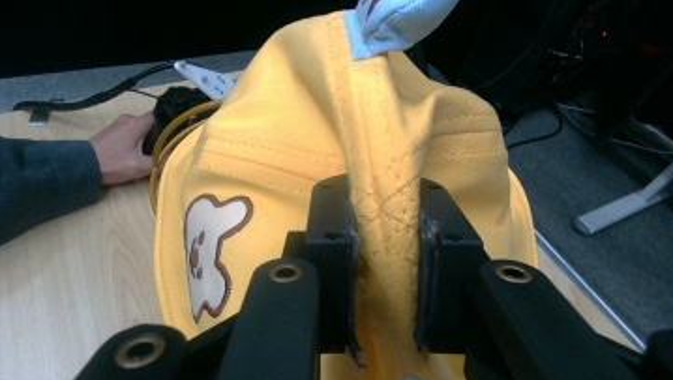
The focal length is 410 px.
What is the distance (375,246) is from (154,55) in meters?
1.561

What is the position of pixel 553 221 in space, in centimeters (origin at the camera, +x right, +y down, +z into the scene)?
(76.7, 11.3, 143.3)

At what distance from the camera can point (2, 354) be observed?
36.2cm

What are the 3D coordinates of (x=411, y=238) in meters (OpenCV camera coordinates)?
(0.016, 0.011, 0.088)

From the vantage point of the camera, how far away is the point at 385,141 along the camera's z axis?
91 mm

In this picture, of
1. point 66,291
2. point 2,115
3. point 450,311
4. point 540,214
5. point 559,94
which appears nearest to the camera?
point 450,311

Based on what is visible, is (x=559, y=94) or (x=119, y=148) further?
(x=559, y=94)

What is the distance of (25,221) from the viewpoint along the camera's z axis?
42.8 cm

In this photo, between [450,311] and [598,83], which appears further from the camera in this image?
[598,83]

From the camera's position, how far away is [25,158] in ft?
1.375

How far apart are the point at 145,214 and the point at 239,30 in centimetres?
118.7

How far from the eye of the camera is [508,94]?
1.609 meters

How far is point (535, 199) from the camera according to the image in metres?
1.495

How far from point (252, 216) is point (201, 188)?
2.6cm

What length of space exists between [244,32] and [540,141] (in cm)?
128.4

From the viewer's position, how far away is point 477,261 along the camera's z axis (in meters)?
0.077

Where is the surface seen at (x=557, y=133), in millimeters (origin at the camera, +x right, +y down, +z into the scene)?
(973, -247, 1788)

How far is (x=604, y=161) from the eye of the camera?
1704 millimetres

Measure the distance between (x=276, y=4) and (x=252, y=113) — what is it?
1506 millimetres

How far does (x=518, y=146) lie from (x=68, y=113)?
5.204ft

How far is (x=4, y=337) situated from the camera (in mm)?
371

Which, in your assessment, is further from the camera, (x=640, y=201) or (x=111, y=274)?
(x=640, y=201)

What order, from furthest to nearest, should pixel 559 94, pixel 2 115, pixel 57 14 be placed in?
pixel 559 94, pixel 57 14, pixel 2 115
